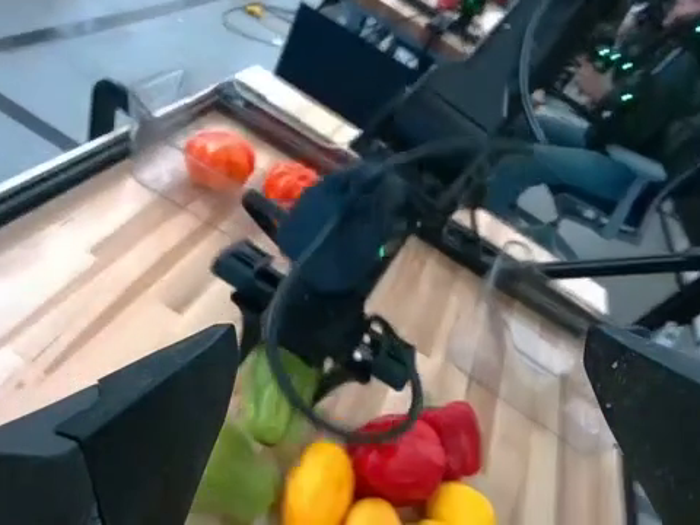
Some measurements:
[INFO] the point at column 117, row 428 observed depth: 6.6 cm
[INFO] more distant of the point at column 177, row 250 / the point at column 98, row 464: The point at column 177, row 250
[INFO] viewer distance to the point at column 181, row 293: 49.4 cm
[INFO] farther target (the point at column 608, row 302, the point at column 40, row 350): The point at column 608, row 302
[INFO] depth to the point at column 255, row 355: 41.2 cm
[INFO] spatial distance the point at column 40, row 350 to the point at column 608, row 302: 84.6 cm
